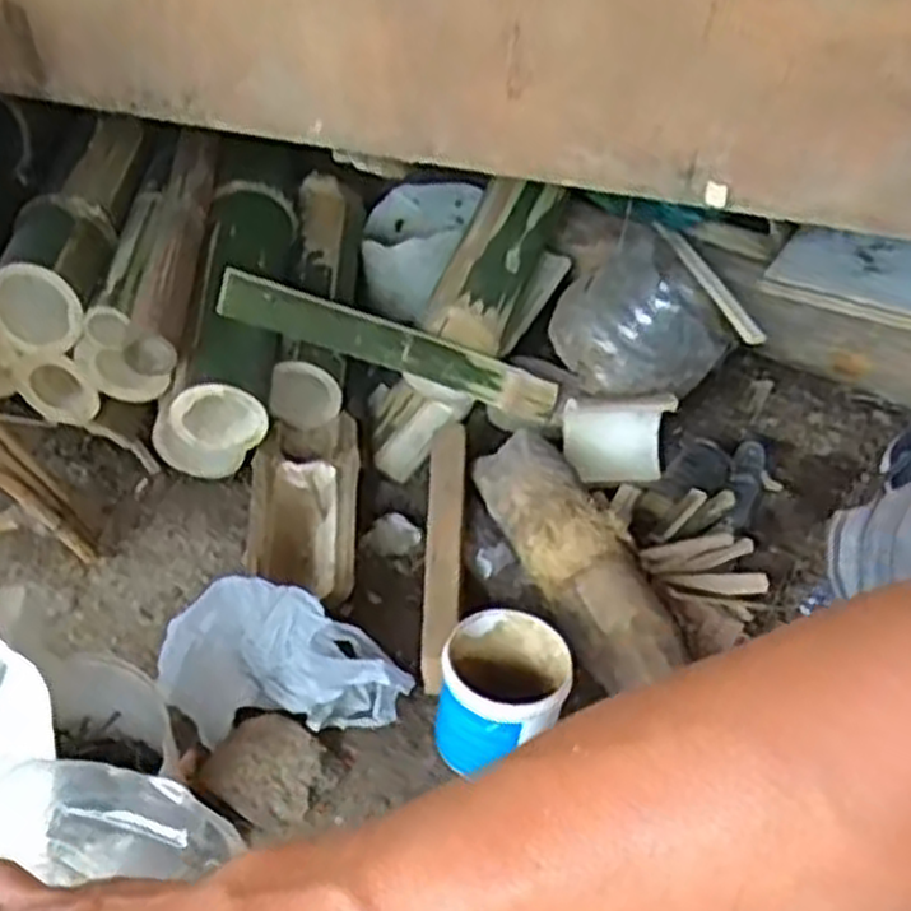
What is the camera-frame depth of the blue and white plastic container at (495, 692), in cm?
79.4
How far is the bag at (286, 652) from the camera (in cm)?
82.2
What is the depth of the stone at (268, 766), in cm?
78.8
